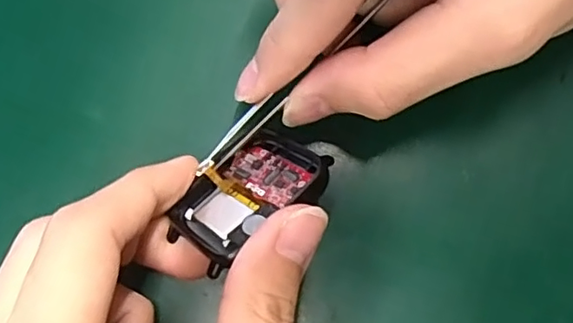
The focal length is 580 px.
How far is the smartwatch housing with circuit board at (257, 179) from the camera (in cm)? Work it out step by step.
Edges: (170, 242), (303, 146)
Physical size ~ 4.9 cm
Apparent size = sqrt((303 - 170)**2 + (242 - 146)**2) = 164 px
Distance = focal length * physical size / apparent size = 580 * 4.9 / 164 = 17.3 cm
